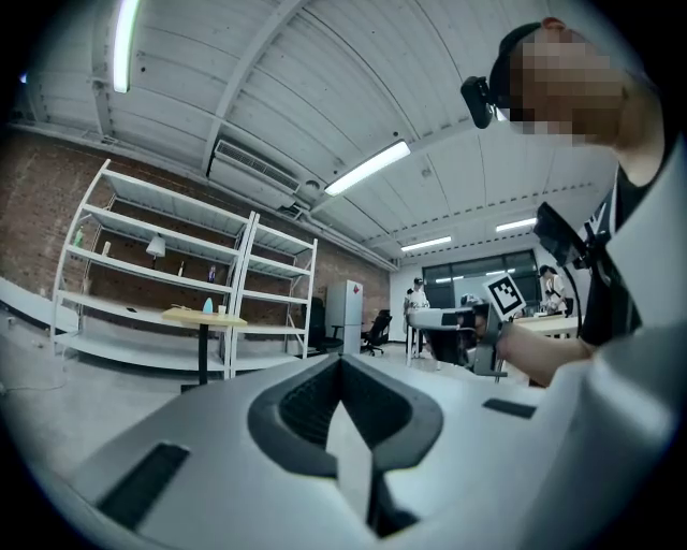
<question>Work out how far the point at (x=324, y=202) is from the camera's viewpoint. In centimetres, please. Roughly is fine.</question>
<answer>263 centimetres</answer>
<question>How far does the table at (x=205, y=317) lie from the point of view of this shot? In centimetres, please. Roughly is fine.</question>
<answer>94 centimetres</answer>
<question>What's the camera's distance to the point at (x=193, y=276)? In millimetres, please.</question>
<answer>1696 millimetres</answer>
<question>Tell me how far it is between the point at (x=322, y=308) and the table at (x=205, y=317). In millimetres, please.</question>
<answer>2039 millimetres</answer>
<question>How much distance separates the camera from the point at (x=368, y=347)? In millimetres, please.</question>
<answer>3482 millimetres</answer>
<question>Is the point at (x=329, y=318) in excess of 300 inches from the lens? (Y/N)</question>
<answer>N</answer>
